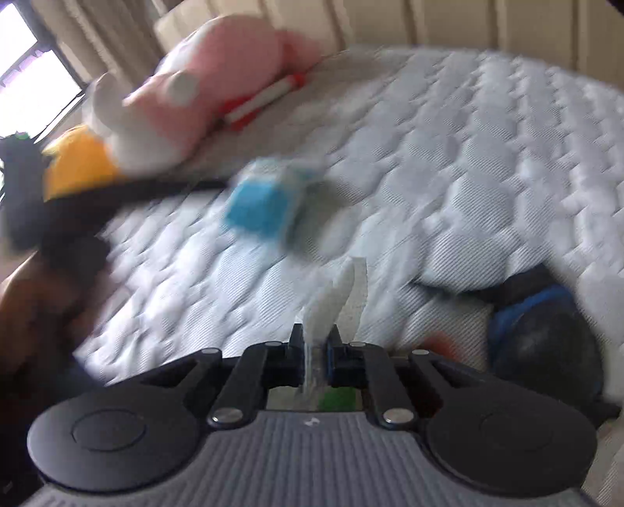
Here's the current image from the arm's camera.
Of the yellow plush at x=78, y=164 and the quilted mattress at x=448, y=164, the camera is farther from the yellow plush.
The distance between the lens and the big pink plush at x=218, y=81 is 40cm.
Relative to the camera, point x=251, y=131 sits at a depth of 43cm.
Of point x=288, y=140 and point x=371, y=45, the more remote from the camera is point x=371, y=45.
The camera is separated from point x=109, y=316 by 32cm.
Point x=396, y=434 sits 5cm from the camera.
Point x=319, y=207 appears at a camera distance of 29cm.
